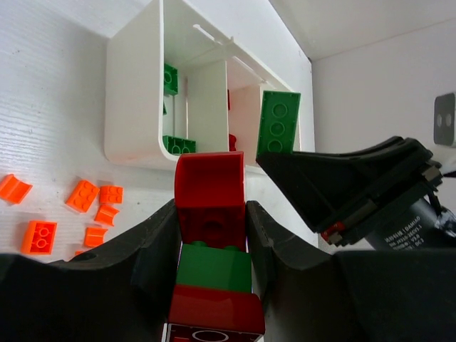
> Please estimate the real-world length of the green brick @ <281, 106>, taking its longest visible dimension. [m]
0.051 m
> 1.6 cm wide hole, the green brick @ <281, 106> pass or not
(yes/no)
No
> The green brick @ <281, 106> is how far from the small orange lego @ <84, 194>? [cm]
18.3 cm
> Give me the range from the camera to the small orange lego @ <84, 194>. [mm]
234 mm
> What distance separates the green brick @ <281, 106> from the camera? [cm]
23.8 cm
